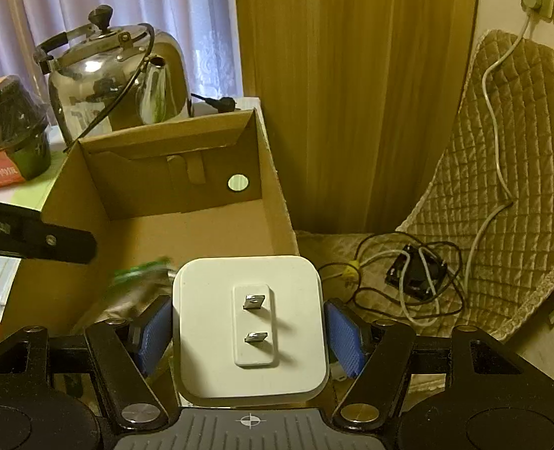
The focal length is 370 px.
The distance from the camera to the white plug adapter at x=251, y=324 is 12 cm.
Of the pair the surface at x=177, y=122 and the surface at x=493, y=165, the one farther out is the surface at x=493, y=165.
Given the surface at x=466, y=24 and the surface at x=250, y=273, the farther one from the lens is the surface at x=466, y=24.
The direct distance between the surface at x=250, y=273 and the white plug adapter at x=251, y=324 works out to 2 cm.
